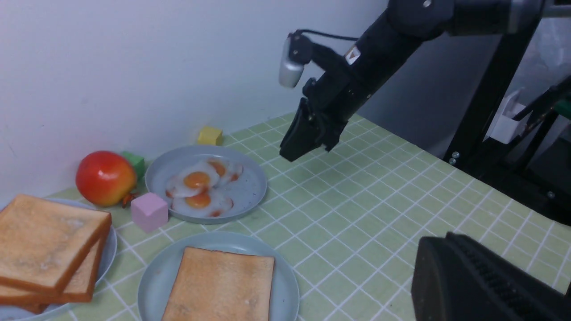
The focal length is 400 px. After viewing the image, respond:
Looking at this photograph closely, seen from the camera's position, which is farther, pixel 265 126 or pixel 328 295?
pixel 265 126

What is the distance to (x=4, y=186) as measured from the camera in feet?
1.764

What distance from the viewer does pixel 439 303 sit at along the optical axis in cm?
8.9

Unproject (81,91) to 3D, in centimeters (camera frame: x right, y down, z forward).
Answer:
(-27.8, -10.0, 54.6)

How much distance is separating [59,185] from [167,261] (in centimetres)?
21.6

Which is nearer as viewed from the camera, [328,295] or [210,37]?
[328,295]

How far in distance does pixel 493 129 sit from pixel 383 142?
22.9 cm

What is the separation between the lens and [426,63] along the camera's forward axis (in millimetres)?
1286

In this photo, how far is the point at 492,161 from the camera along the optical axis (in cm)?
92.8

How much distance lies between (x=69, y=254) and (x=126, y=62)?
0.276m

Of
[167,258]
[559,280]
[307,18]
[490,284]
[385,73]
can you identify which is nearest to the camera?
[490,284]

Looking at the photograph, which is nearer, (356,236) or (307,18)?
(356,236)

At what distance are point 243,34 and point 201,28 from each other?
89 mm

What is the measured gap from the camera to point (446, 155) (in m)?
0.894

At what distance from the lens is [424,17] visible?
0.389 m

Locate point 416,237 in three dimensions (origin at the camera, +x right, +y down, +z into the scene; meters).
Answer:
(0.211, 0.119, 0.666)

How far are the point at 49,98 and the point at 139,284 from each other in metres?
0.266

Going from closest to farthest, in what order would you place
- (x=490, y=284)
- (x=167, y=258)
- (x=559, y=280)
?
(x=490, y=284), (x=167, y=258), (x=559, y=280)

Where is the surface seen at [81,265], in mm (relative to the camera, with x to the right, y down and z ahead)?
(-229, 110, 448)

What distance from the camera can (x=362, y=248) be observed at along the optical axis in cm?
62.2

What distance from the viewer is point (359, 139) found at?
2.993 ft

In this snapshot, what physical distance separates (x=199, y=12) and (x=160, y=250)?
13.99 inches

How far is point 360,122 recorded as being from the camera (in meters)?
0.987
